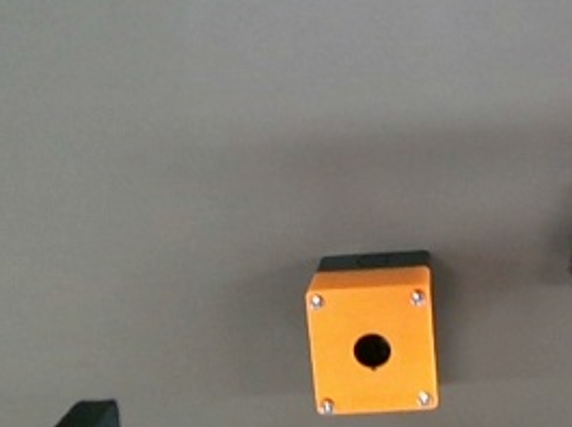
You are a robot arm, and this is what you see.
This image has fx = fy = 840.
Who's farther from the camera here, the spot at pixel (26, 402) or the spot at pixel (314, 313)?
The spot at pixel (26, 402).
